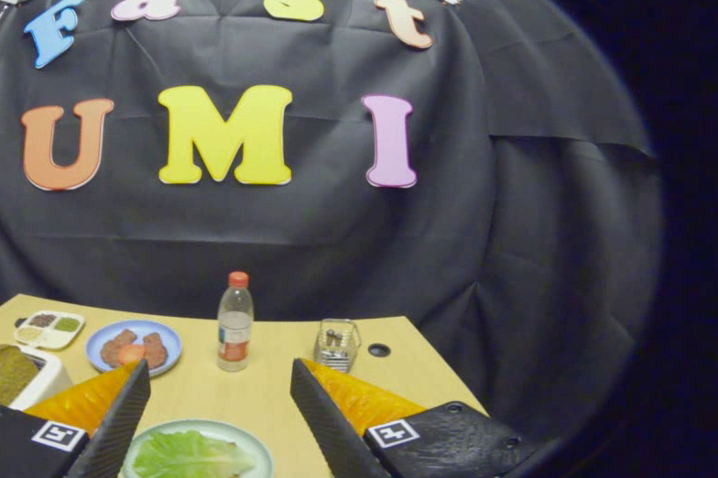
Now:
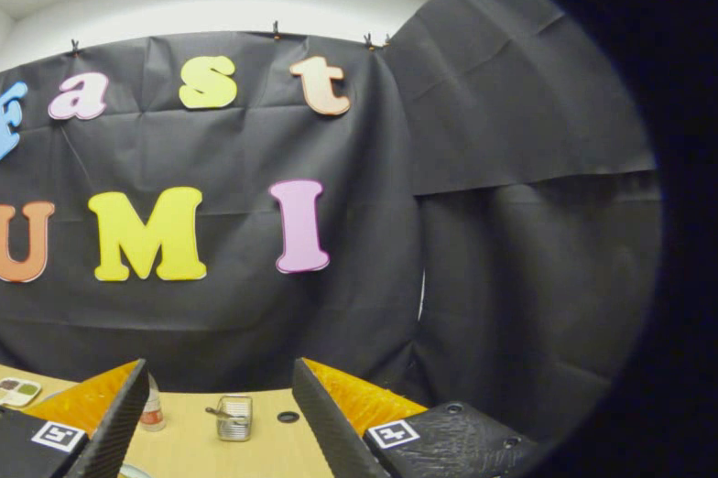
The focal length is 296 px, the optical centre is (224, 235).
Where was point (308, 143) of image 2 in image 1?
[395, 67]
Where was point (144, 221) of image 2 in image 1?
[224, 117]
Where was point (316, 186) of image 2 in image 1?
[406, 105]
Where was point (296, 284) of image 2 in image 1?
[383, 201]
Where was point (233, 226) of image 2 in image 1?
[322, 132]
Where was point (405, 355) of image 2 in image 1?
[467, 297]
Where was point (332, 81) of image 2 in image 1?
[414, 20]
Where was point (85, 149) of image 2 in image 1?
[156, 46]
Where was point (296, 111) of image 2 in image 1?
[382, 37]
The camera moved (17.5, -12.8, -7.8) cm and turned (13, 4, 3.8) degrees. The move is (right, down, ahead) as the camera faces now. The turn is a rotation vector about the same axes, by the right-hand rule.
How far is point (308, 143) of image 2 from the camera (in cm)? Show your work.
In image 1: (395, 67)
Lens distortion: too large to triangulate
Depth: about 86.6 cm
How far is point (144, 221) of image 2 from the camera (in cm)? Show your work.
In image 1: (224, 117)
Lens distortion: too large to triangulate
Depth: about 87.3 cm
